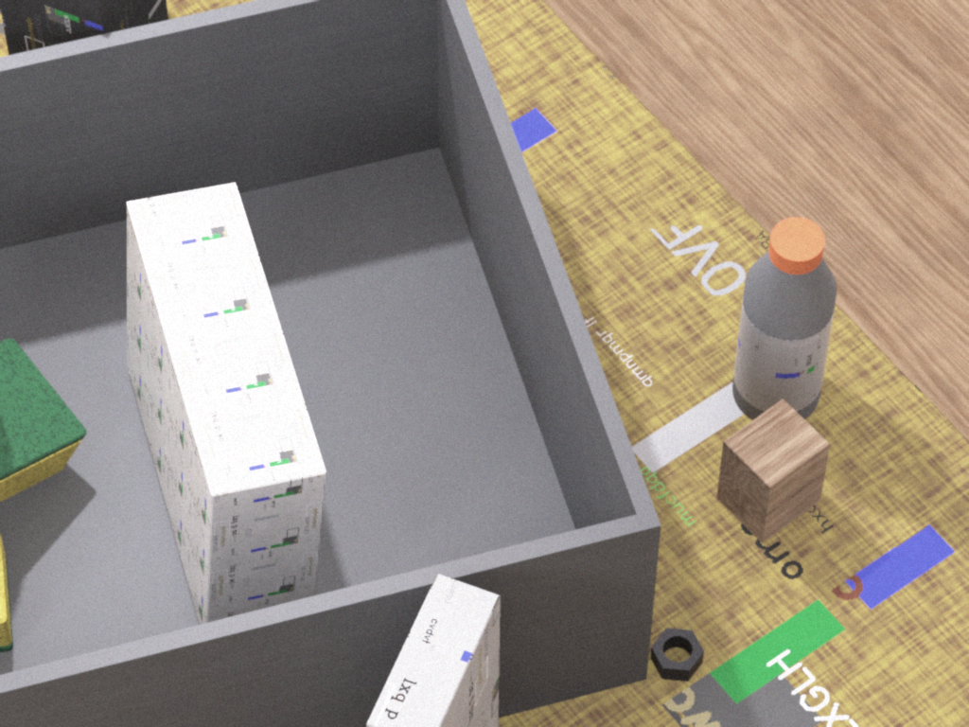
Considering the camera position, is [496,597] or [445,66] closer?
[496,597]

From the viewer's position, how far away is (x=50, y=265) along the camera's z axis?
203.1 cm

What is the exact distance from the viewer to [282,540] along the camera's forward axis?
180.7cm

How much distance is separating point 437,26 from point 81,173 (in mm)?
231

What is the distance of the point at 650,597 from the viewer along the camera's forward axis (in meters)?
1.801

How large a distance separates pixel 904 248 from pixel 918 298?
56 millimetres

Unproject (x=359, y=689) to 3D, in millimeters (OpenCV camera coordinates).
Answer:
(-67, 175, 1791)

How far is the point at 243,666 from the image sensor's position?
5.687ft

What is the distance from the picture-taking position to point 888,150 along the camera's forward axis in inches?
122.52

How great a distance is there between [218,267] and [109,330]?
0.191 m

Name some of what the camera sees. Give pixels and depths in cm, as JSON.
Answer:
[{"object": "nut", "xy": [680, 642], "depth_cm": 188.5}, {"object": "block", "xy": [772, 470], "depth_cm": 188.3}]

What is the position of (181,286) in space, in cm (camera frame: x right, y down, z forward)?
(-16.6, -4.2, 182.4)

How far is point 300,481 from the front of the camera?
1763 mm

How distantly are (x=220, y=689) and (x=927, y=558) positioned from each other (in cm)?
43.5

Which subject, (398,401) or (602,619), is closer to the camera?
(602,619)

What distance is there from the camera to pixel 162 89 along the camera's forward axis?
6.418 ft

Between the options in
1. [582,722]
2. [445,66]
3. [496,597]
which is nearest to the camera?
[496,597]

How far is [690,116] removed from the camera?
123.35 inches
